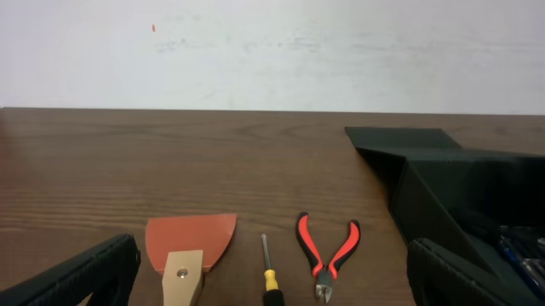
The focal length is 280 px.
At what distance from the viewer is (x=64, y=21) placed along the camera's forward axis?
0.568 meters

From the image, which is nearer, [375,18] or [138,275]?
[138,275]

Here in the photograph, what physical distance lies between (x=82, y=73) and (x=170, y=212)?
475 mm

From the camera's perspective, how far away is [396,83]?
25.12 inches

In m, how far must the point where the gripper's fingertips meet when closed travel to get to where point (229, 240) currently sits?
0.216

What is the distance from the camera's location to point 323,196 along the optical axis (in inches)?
14.95

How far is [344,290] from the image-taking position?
262 mm

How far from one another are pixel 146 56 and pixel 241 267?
20.61 inches

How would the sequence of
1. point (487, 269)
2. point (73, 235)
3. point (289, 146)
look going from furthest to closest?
point (289, 146), point (73, 235), point (487, 269)

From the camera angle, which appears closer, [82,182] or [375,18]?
[82,182]

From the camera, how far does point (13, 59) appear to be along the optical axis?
0.595m

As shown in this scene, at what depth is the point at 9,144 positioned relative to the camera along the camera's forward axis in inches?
18.92

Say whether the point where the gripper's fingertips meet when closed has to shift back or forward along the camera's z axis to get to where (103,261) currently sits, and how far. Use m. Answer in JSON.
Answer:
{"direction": "back", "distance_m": 0.018}

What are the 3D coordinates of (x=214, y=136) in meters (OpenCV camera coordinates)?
(-0.115, -0.033, 0.524)

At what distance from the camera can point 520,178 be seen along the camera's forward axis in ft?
1.095

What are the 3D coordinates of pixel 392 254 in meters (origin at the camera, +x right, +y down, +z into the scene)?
(0.127, 0.110, 0.299)

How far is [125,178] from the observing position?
40.3 centimetres

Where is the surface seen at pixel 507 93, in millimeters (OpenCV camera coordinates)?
(556, -143, 653)

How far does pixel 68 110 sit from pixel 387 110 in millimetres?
734

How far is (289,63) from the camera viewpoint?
0.617 metres

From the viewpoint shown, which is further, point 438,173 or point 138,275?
point 438,173

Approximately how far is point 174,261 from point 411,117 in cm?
56.8

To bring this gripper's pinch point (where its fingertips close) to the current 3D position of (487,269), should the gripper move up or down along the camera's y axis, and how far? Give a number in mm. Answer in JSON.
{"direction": "down", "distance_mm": 50}

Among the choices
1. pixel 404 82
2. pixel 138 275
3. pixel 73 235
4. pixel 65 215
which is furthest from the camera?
pixel 404 82

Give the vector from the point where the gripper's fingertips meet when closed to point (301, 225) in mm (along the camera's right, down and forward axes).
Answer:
(31, 50, 227)

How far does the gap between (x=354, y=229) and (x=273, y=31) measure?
17.73 inches

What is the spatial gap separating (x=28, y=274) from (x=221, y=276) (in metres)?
0.187
